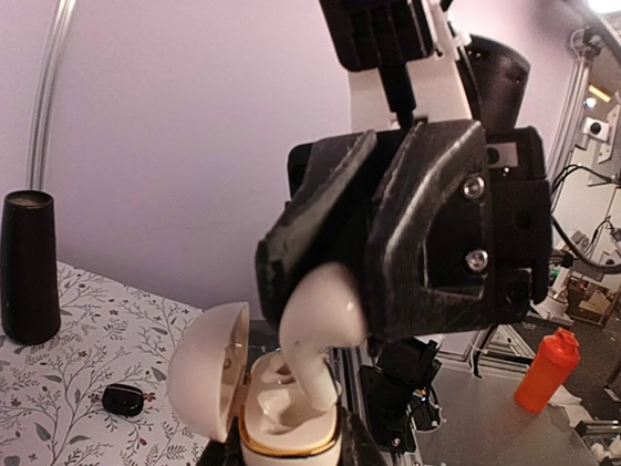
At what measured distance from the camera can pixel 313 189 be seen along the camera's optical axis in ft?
0.265

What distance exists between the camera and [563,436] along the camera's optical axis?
557 millimetres

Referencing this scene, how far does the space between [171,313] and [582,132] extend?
2.868 feet

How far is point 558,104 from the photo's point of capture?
2.010 ft

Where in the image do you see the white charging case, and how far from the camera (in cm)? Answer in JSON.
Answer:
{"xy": [289, 437], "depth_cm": 6.5}

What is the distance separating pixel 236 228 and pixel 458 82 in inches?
23.70

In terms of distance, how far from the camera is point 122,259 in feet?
2.363

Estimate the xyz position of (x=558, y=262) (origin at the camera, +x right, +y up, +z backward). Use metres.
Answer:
(0.521, -0.060, -0.676)

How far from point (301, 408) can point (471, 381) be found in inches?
29.76

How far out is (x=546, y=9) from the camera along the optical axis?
1.833 ft

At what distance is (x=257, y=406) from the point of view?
0.229ft

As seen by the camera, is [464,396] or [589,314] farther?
[589,314]

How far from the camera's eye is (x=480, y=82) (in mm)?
172

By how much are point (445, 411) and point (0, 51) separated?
1.005 metres

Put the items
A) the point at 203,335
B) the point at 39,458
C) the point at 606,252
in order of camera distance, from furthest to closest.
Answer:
1. the point at 606,252
2. the point at 39,458
3. the point at 203,335

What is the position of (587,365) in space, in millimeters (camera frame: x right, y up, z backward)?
(2579, -1205, -2710)

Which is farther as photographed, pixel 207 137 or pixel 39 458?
pixel 207 137

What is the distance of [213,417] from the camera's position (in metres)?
0.063
